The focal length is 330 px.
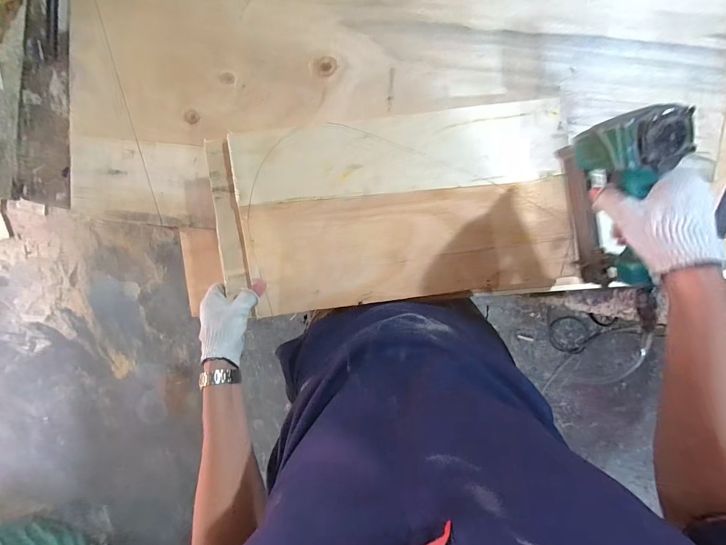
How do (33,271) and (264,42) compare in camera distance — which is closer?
(264,42)

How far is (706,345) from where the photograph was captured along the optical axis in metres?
0.306

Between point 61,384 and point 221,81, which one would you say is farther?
point 61,384

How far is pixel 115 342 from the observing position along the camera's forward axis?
1366 mm

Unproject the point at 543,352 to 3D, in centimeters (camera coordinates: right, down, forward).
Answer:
(72.5, 32.1, 130.5)

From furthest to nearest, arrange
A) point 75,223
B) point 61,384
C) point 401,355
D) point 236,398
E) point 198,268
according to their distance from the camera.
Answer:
point 61,384
point 75,223
point 198,268
point 236,398
point 401,355

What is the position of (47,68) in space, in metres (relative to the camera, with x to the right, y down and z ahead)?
(-0.549, -0.354, 0.566)

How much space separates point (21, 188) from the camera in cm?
59.8

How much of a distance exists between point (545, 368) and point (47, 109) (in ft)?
5.330

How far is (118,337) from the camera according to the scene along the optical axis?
4.463 ft

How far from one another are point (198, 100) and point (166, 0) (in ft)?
0.525

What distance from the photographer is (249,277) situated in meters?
0.519

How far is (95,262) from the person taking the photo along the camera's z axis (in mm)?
1305

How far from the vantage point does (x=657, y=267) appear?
1.054 feet

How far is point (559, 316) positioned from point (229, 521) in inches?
51.38

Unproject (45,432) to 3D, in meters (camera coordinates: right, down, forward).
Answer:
(-1.406, 0.706, 1.440)

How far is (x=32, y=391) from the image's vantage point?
4.564ft

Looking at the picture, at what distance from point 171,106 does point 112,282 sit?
1.096 meters

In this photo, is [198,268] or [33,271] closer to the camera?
[198,268]

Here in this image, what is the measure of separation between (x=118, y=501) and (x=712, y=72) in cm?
233.3

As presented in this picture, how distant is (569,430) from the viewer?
136.1cm

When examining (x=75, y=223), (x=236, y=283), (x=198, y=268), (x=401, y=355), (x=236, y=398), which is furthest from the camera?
(x=75, y=223)

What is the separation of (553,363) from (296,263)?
4.016 ft
